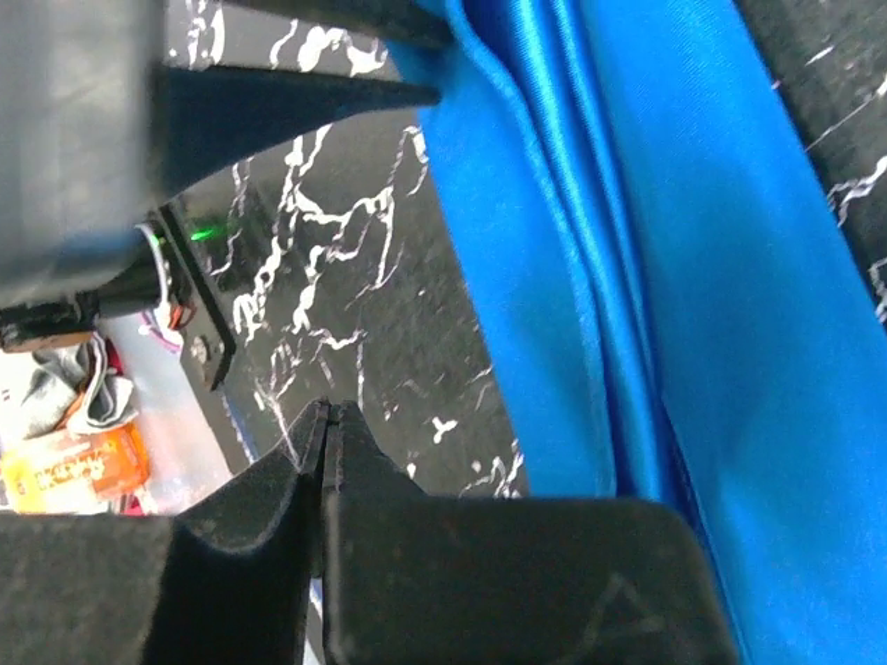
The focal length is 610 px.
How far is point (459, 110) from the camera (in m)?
0.171
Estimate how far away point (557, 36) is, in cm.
14.0
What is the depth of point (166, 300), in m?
0.439
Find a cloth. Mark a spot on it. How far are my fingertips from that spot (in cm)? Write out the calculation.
Where the fingertips would meet: pixel (327, 412), depth ≈ 14.9 cm
Cloth: pixel (700, 379), depth ≈ 13.9 cm
Ahead = object depth - fingertip depth = 13.9 - 14.9 = -1.0 cm
Right of the fingertips ≈ 8.7 cm
Down from the fingertips ≈ -0.9 cm
Straight-line distance = √(ahead² + right² + down²) = √((-1.0)² + 8.7² + (-0.9)²) = 8.8 cm
